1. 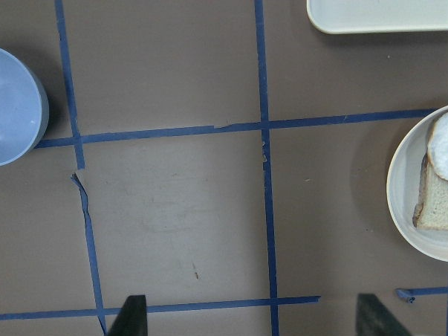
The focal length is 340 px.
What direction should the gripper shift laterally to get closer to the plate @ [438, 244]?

right

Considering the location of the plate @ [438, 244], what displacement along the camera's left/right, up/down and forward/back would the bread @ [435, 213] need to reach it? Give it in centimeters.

1.2 to the right, 4.2 down and 1.3 forward

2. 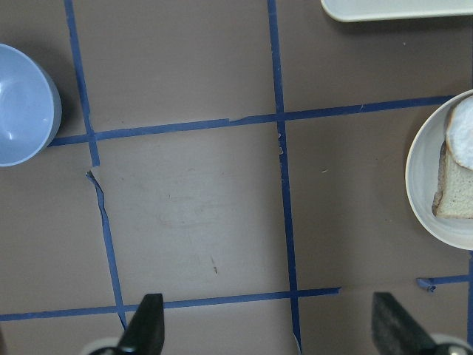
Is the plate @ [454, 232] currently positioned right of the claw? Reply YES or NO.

YES

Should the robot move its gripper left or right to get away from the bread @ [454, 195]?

left

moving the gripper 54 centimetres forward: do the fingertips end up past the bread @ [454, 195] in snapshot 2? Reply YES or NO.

YES

